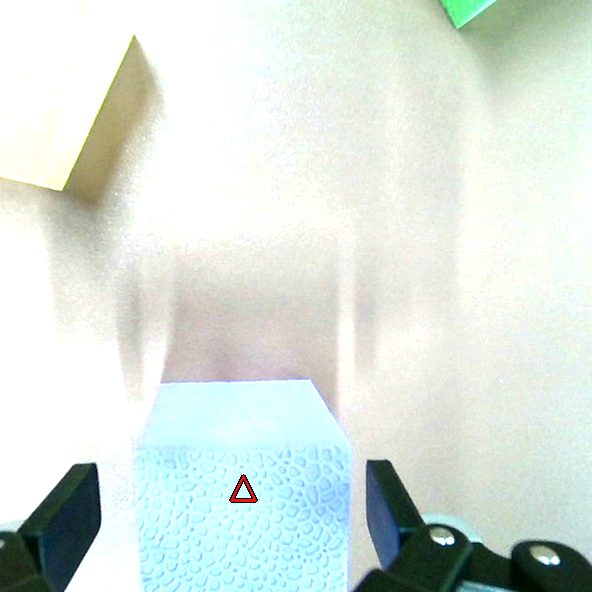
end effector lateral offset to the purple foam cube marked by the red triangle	0.5 cm right
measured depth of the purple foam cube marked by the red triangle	13.0 cm
